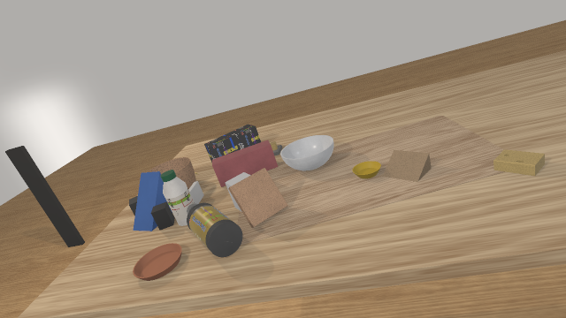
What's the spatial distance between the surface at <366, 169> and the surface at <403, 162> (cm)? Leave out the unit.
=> 8.2
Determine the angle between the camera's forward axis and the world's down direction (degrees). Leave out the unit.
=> 68
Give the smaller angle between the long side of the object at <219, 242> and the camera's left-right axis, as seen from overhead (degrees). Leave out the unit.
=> 56
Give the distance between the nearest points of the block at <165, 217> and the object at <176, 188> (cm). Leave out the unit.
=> 1.0
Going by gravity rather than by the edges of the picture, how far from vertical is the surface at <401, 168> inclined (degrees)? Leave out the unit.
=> 59
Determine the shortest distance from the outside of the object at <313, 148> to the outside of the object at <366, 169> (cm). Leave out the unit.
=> 7.5
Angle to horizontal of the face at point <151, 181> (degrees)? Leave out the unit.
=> 50
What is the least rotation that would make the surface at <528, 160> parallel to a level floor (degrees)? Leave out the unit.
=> 2
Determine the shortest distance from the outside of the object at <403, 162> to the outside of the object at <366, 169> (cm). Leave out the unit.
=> 1.0
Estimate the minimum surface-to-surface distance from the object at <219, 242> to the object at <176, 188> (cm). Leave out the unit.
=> 1.7
